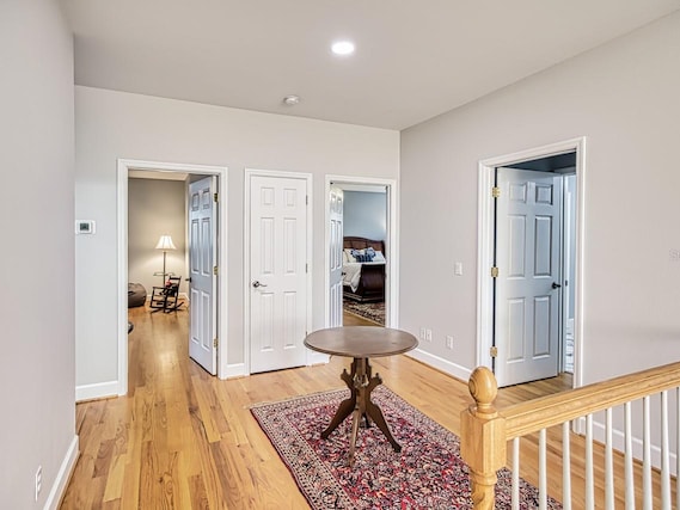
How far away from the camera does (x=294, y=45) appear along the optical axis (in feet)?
8.55

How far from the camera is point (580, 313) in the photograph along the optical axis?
2722 mm

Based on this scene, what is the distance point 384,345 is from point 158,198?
7099 mm

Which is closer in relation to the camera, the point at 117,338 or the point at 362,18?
the point at 362,18

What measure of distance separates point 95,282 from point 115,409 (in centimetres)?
104

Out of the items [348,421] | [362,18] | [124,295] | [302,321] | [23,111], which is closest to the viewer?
[23,111]

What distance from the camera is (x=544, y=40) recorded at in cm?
250

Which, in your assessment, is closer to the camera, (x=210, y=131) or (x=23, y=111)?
(x=23, y=111)

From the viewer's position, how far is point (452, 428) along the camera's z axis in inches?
111

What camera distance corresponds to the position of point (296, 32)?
245 cm

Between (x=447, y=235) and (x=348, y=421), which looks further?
(x=447, y=235)

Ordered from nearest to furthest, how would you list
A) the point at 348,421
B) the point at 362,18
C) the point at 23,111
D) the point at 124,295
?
the point at 23,111 < the point at 362,18 < the point at 348,421 < the point at 124,295

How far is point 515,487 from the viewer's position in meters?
1.09

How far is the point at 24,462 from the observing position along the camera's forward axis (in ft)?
5.10

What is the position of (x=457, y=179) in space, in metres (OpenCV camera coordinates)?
(1.13, -0.73, 3.82)

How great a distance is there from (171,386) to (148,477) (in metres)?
1.44

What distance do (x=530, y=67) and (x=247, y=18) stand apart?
6.63ft

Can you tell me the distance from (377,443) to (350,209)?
7814 millimetres

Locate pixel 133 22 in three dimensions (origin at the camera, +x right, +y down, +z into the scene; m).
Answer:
(-1.21, -1.37, 2.34)

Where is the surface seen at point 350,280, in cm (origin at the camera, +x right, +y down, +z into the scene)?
(22, 51, 804)

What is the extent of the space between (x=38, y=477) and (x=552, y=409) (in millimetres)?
2066

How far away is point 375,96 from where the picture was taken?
11.5 feet

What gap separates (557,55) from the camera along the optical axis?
8.88 ft
